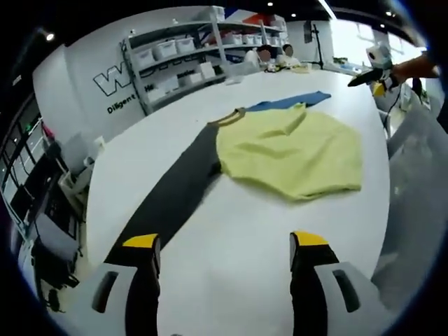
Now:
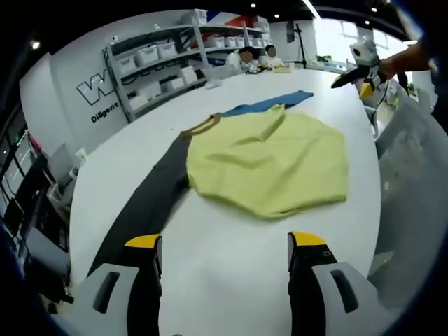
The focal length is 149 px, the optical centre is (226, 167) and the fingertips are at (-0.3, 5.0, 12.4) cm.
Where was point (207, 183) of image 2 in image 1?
[239, 168]
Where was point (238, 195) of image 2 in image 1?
[268, 180]
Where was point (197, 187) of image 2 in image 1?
[229, 172]
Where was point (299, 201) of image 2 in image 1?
[321, 187]
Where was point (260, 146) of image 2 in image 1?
[284, 139]
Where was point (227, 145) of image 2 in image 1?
[254, 137]
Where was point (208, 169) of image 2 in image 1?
[238, 157]
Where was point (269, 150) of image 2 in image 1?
[293, 142]
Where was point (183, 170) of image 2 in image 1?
[214, 157]
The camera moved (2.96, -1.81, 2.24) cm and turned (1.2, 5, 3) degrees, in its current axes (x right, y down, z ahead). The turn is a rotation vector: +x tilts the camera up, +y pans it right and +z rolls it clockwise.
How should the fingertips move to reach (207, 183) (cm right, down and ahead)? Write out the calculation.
Match in image 1: (239, 168)
Lens distortion: small
With the camera's turn undone = (239, 168) rotated by (-1.2, -5, -3) degrees = (226, 171)
Disparity in x = 226 - 207 = 19 px
Pixels from centre = 226 - 226 = 0 px
Depth = (focal length * move right - pixels from centre * move ahead) / disparity = (149 * 2.96 - 0 * 2.24) / 19 = (441.04 - 0) / 19 = 441.04 / 19 = 23.2 cm
Right of the camera = (x - centre x) * depth / focal length = (207 - 226) * 23.2 / 149 = -3.0 cm
Down from the camera = (y - centre y) * depth / focal length = (183 - 167) * 23.2 / 149 = 2.5 cm
From the fingertips = (right, down, depth) - fingertips = (-3.0, 2.5, 23.2) - (-0.3, 5.0, 12.4) = (-2.7, -2.5, 10.8) cm
If I closed now, would that point be between the fingertips? no
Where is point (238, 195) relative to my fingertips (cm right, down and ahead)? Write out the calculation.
Match in image 1: (268, 180)
Lens distortion: too large to triangulate
Depth: about 20.3 cm
Right of the camera = (x - centre x) * depth / focal length = (238 - 226) * 20.3 / 149 = 1.6 cm
Down from the camera = (y - centre y) * depth / focal length = (195 - 167) * 20.3 / 149 = 3.8 cm
From the fingertips = (right, down, depth) - fingertips = (1.6, 3.8, 20.3) - (-0.3, 5.0, 12.4) = (1.9, -1.2, 7.9) cm
If I closed now, would that point be between the fingertips? no
